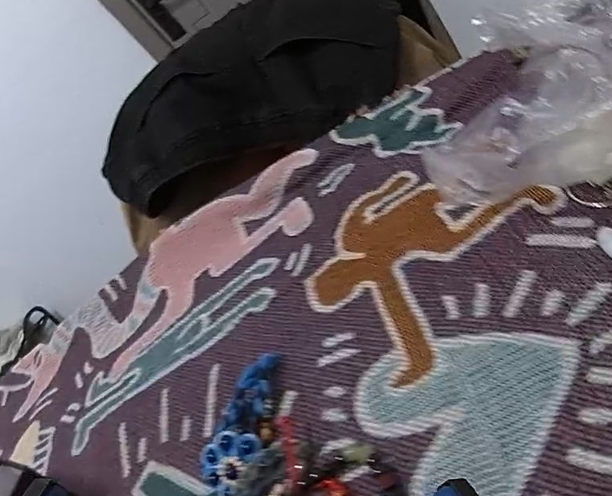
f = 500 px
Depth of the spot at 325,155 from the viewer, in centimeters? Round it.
approximately 46 centimeters
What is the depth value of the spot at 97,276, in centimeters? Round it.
approximately 188 centimeters
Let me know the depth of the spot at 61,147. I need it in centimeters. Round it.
approximately 161 centimeters
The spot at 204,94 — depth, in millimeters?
approximately 658 millimeters
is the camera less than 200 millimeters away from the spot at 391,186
no
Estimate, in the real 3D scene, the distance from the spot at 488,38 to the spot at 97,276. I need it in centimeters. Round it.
approximately 185 centimeters
